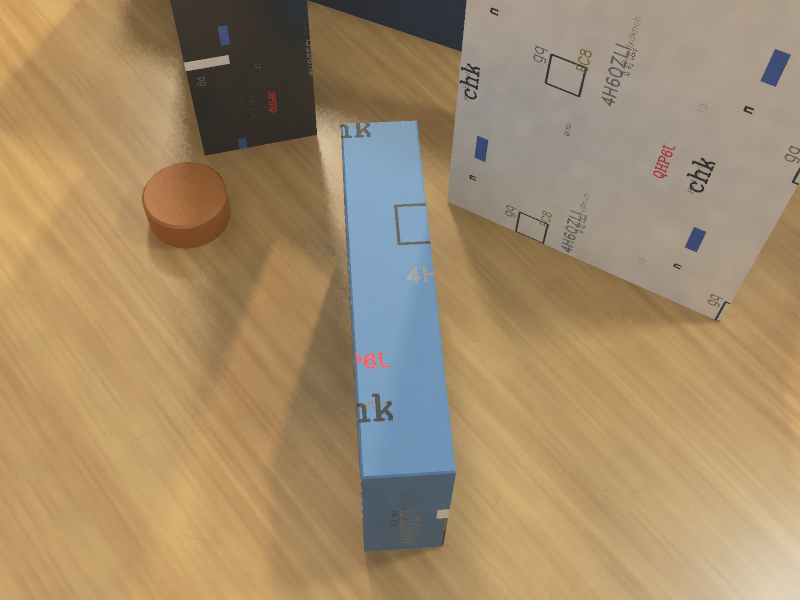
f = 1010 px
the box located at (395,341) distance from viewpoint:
406 mm
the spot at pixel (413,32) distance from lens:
617 mm
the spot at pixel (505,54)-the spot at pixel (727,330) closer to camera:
the spot at pixel (505,54)
